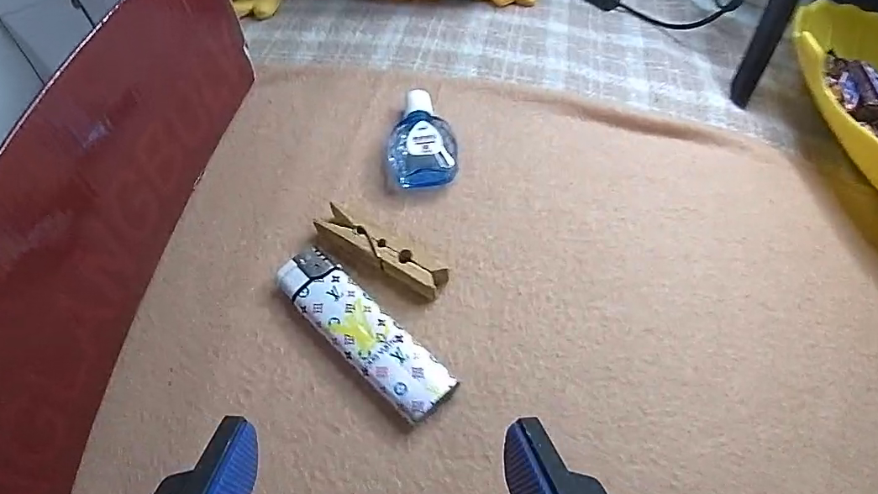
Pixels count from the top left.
Is the lighter thinner than 0.048m in width?
Answer:
yes
Check this for me: is the small blue bottle wider than 0.06m?
Answer:
no
is the wooden clothespin down or up from the lighter in the photo? one word answer
Answer:
up
Down or up in the picture: which way must the wooden clothespin go to end up at the small blue bottle?
Answer:
up
